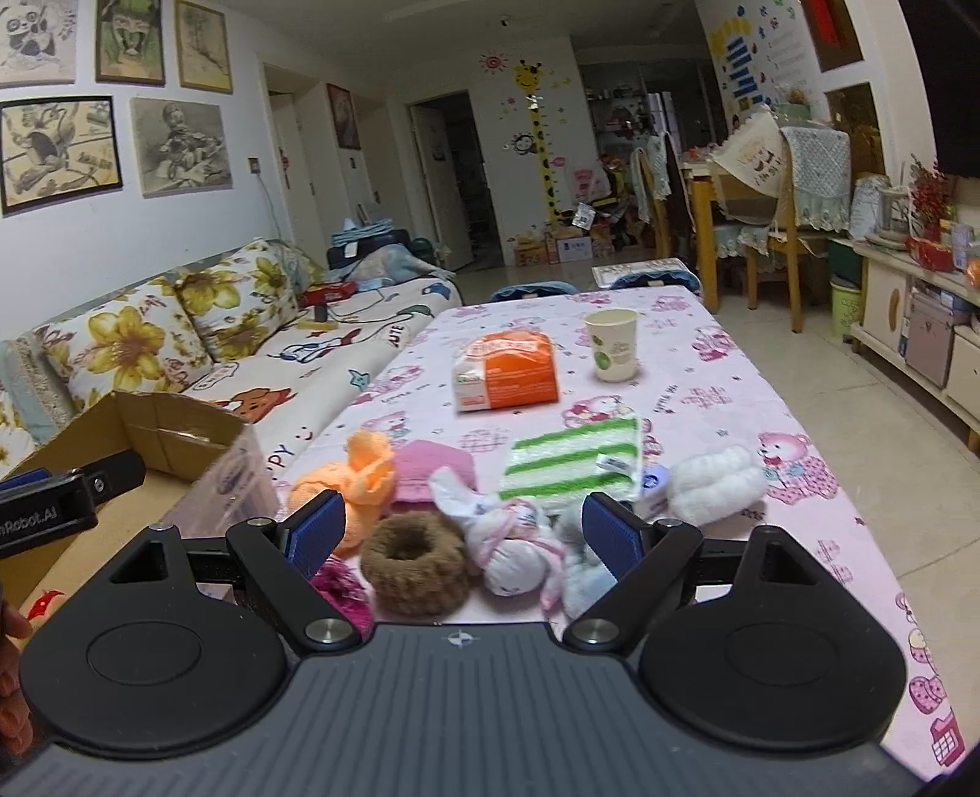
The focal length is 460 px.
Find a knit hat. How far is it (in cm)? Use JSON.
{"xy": [416, 460], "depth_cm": 37.2}
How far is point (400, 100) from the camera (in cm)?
359.8
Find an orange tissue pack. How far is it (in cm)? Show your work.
Position in the image: (505, 369)
Edges: (452, 375), (553, 363)
Size in the image = sqrt((553 - 452)^2 + (375 - 363)^2) = 102 px
Actual size: about 11.4 cm
Distance = focal length * actual size / size in the image = 460 * 11.4 / 102 = 51.4 cm
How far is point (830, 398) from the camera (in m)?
1.049
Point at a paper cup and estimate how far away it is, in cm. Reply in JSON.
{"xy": [610, 327], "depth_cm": 49.7}
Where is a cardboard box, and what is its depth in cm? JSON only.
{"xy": [188, 441], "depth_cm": 36.1}
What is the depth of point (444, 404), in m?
0.565
